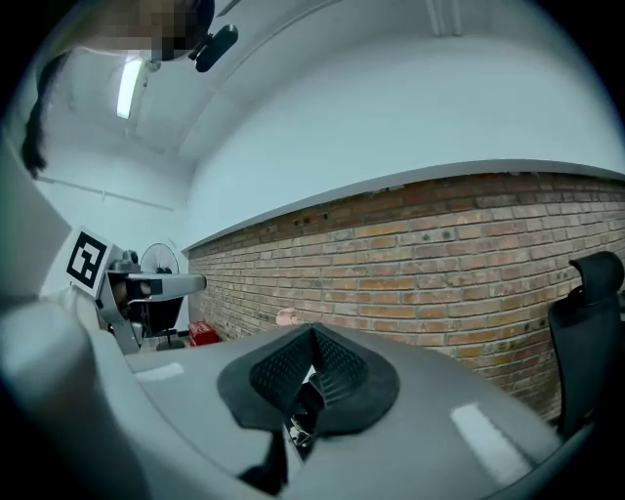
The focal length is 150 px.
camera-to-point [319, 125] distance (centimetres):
71.3
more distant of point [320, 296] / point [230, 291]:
point [230, 291]
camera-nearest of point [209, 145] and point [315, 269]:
point [315, 269]
